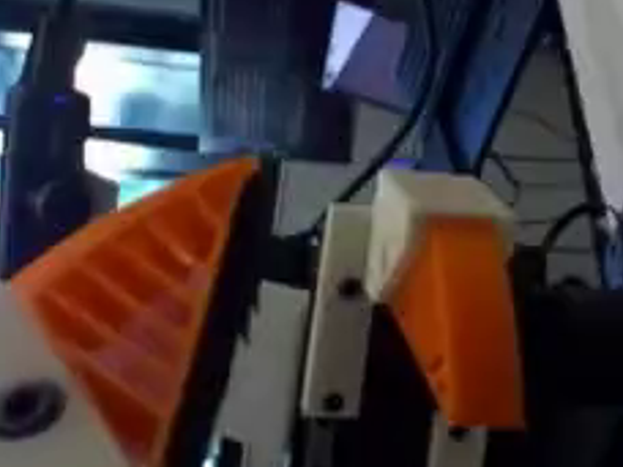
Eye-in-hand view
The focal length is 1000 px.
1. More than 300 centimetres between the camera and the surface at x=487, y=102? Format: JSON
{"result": false}
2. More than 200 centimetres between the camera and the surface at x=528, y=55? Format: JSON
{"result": false}
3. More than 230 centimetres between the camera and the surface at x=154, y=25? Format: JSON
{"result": true}
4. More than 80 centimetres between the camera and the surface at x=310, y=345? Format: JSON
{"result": false}
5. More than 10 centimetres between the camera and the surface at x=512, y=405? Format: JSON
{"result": true}
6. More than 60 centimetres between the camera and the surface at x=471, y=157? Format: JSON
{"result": true}
